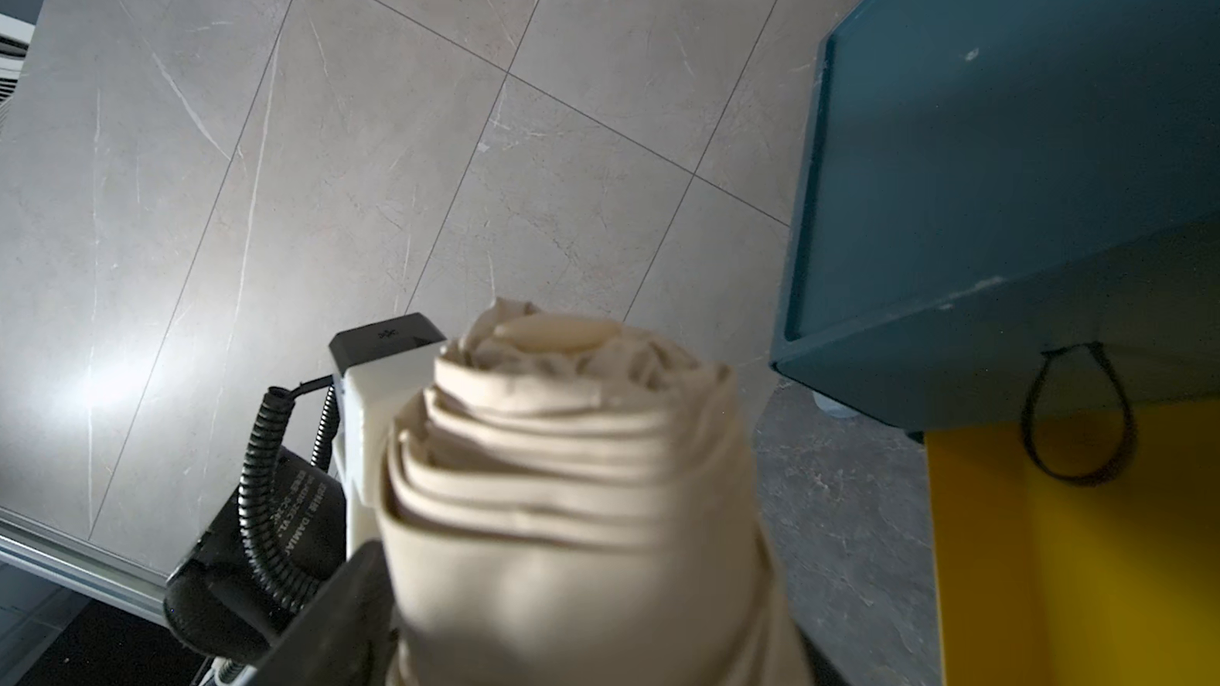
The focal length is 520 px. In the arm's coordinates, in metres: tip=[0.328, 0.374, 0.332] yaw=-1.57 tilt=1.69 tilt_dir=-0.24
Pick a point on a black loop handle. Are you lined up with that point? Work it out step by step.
Black loop handle: at (1105, 473)
Where the gripper would land if lowered vertically: below the picture
Gap right in the picture ≈ 0.060 m
Gap up in the picture ≈ 0.044 m
Picture right, in the arm's axes = (cos(yaw), sin(yaw)) = (cos(-1.57), sin(-1.57)) = (0.001, -1.000)
Picture up, in the arm's axes = (-sin(yaw), cos(yaw)) = (1.000, 0.001)
Move = gap right × picture right + gap up × picture up = 0.060 × (0.001, -1.000) + 0.044 × (1.000, 0.001) = (0.044, -0.060) m
New position = tip + move = (0.328, 0.374) + (0.044, -0.060) = (0.372, 0.314) m
Length of the move = √(0.044² + (-0.060)²) = 0.074 m
Lined up (within 0.02 m)? 0.074 ≥ 0.02, so no
